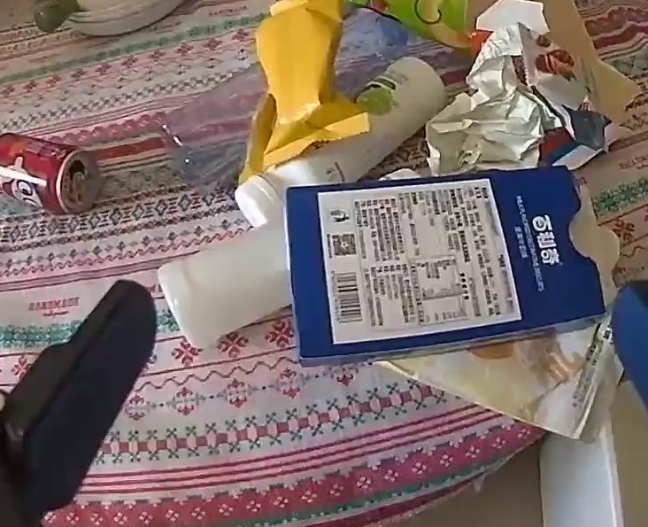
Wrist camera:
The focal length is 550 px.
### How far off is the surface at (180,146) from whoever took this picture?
Approx. 34.9 cm.

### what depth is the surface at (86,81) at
Approx. 46.8 cm.

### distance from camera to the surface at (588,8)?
Approx. 44.7 cm.

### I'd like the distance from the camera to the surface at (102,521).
Approx. 25.7 cm.

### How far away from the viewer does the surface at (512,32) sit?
Approx. 32.5 cm.

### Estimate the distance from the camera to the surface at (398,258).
Approx. 26.4 cm.

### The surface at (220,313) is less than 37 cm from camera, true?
Yes.

